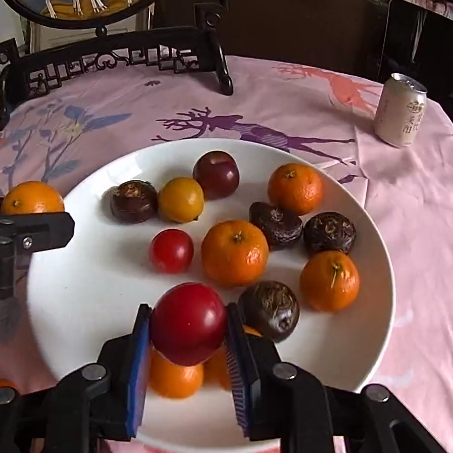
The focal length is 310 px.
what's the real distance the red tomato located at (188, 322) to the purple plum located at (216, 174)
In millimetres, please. 163
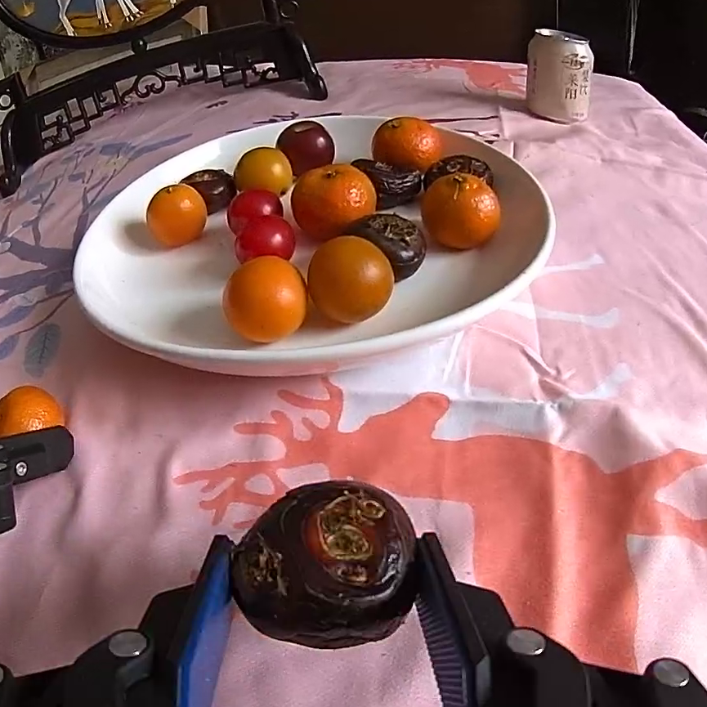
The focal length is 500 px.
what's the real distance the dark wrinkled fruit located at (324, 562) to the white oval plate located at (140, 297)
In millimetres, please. 196
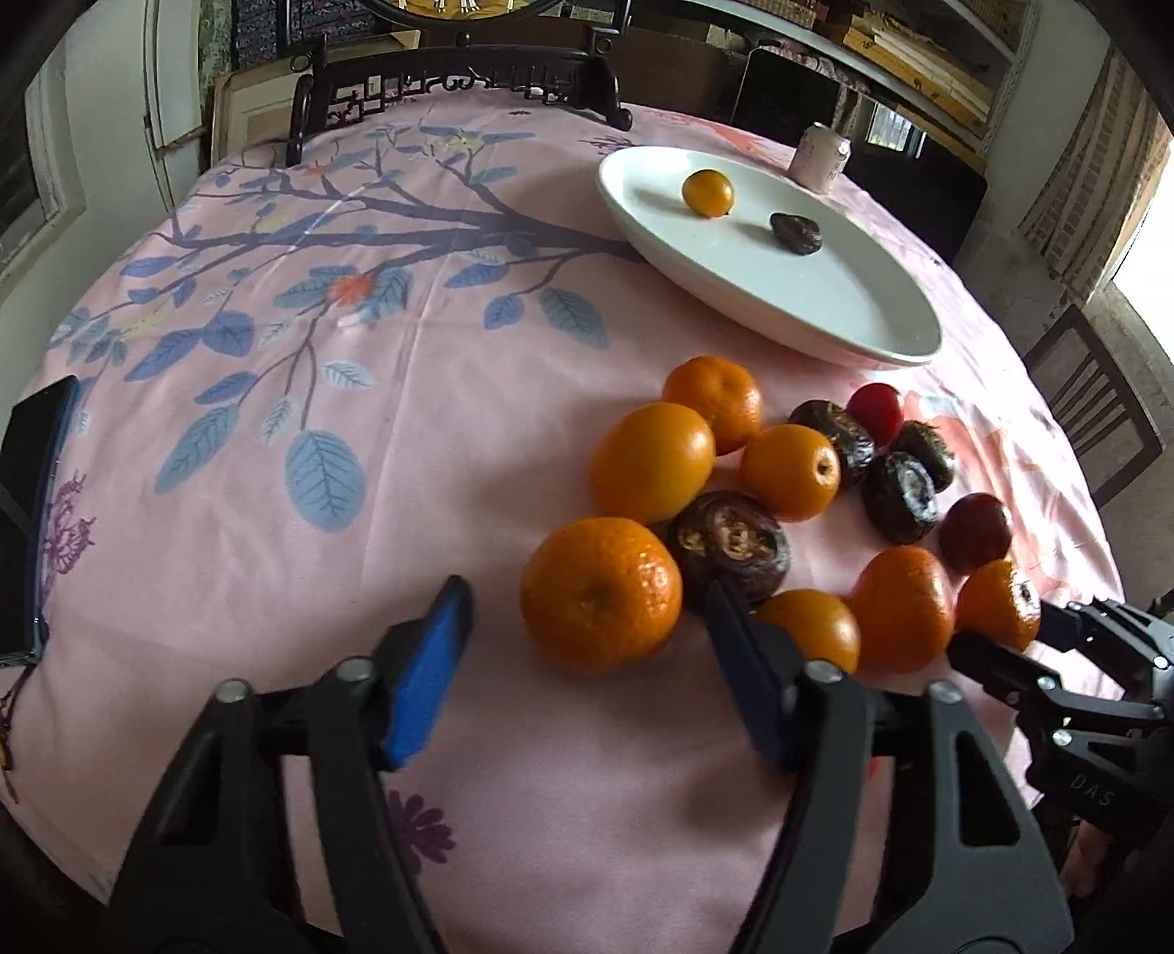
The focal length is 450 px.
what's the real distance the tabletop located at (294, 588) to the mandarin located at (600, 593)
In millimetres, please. 93
